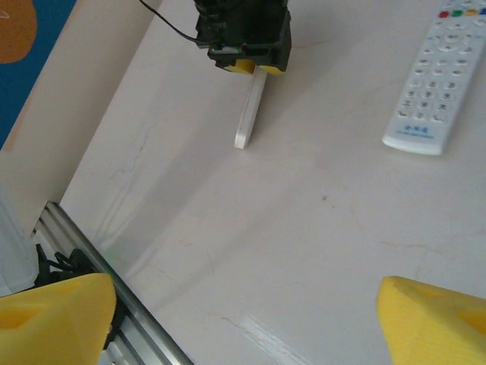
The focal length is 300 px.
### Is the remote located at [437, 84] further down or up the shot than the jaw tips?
up

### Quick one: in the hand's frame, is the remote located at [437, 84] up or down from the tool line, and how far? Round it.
up: 0.03 m

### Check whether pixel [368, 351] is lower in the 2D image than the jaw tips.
yes

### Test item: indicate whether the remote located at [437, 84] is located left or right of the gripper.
right

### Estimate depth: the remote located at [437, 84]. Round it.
0.26 m

